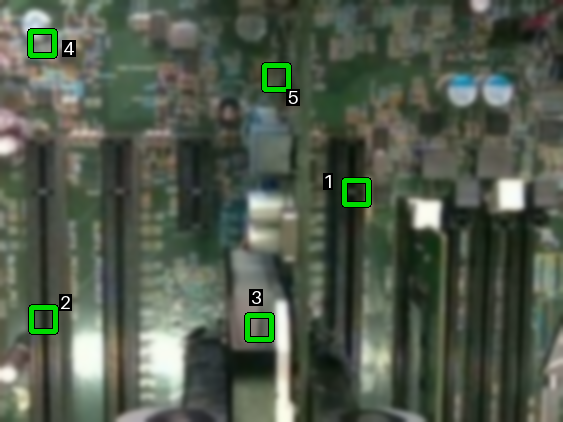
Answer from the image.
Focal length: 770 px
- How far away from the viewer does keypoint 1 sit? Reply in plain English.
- Depth: 0.213 m.
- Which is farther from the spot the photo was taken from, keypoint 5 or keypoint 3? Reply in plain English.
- My answer is keypoint 5.
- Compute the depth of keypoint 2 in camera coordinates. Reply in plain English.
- 0.213 m.
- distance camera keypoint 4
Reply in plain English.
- I'd estimate 0.201 m.
